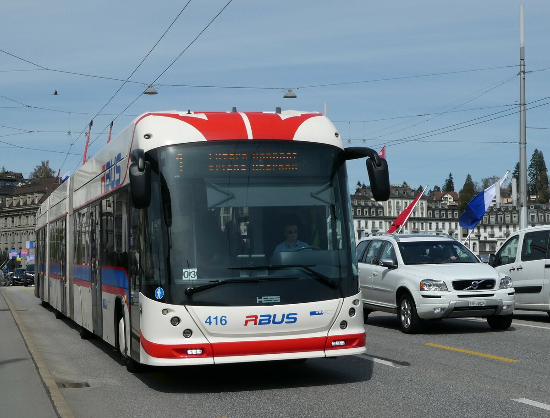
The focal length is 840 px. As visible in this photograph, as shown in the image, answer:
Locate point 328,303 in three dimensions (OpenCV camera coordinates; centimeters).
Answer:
(57, 100, 890)

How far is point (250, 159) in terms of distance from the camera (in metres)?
9.19

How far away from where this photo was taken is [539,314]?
67.2 ft

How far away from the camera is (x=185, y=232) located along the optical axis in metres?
8.83

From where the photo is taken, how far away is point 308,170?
9.30m

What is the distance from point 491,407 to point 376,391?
1.35m

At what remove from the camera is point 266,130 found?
9.45 meters

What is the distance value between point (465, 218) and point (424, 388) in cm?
1907

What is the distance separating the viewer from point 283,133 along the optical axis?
9477 mm

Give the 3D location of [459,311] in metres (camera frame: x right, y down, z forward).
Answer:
(3.19, 1.77, 14.42)

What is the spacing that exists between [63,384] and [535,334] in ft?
27.1

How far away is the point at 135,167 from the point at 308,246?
2016 millimetres

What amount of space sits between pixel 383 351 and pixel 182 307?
14.7 feet

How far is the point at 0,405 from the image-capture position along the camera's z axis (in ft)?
26.6

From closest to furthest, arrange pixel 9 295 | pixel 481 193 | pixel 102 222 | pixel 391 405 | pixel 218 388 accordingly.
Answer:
pixel 391 405, pixel 218 388, pixel 102 222, pixel 481 193, pixel 9 295

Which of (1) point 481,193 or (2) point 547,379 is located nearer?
(2) point 547,379

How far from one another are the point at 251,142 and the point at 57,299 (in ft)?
38.9

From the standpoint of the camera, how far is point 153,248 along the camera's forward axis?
893 centimetres

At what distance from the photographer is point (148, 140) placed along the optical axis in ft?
30.3

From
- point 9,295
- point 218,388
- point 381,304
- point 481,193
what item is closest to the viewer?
point 218,388

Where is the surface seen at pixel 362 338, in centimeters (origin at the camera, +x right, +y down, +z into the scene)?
(96, 142, 917)

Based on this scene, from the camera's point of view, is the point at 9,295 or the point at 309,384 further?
the point at 9,295

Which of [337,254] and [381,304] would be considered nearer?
[337,254]
